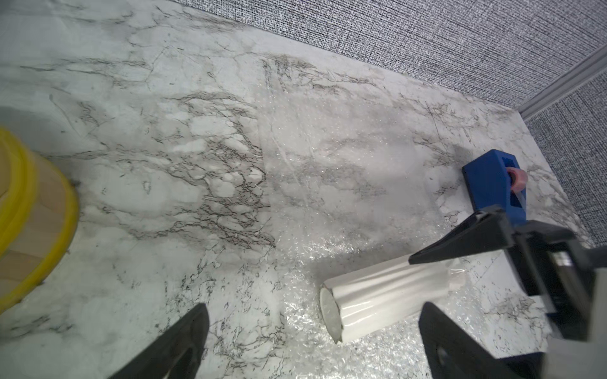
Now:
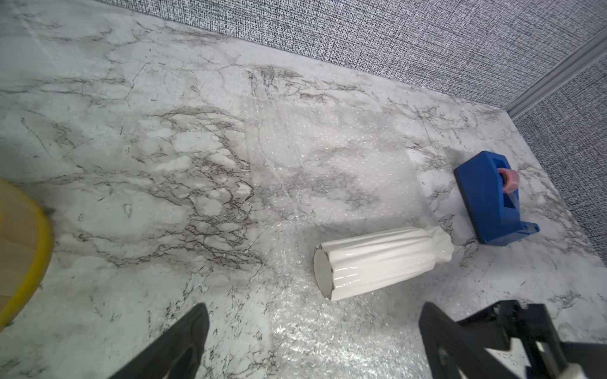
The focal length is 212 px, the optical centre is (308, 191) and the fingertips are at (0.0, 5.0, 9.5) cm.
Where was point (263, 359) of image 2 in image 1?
[270, 334]
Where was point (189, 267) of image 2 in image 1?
[203, 244]
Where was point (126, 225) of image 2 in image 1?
[145, 201]
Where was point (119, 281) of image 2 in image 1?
[138, 252]
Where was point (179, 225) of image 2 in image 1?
[195, 204]
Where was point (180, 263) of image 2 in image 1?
[195, 240]
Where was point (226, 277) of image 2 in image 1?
[238, 255]
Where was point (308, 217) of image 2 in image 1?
[317, 204]
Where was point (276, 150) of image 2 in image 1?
[288, 138]
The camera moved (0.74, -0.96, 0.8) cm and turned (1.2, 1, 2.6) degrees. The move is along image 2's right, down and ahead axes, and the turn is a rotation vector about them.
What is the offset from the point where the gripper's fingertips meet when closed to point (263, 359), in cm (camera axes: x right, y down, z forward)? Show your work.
Match in image 1: (270, 334)
Lens distortion: small
With the camera's turn undone = (270, 334) rotated by (-1.2, -1, -2.6) degrees = (272, 343)
Shift in y = 343 − 359 = -16 px
Pixels from centre = 343 − 191 = 152 px
Depth = (focal length × move down − pixels from centre × move ahead) / shift = (212 × (-0.96) − 152 × 0.8) / (-16) = (-203.52 − 121.6) / (-16) = -325.12 / (-16) = 20.3 cm
Right of the camera ≈ -4.4 cm
Down from the camera ≈ 15.1 cm
Offset = (right, down, depth) − fingertips = (-4.4, 15.1, 20.3) − (0.0, 5.0, 9.5) = (-4.4, 10.1, 10.8) cm
Between the fingers? no
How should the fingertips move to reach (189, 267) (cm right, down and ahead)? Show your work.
Match in image 1: (203, 244)
Lens distortion: small, but non-square pixels can throw off triangulation
Depth ≈ 21.6 cm
Right of the camera ≈ -12.2 cm
Down from the camera ≈ 7.3 cm
Offset = (right, down, depth) − fingertips = (-12.2, 7.3, 21.6) − (0.0, 5.0, 9.5) = (-12.2, 2.3, 12.1) cm
Between the fingers? no
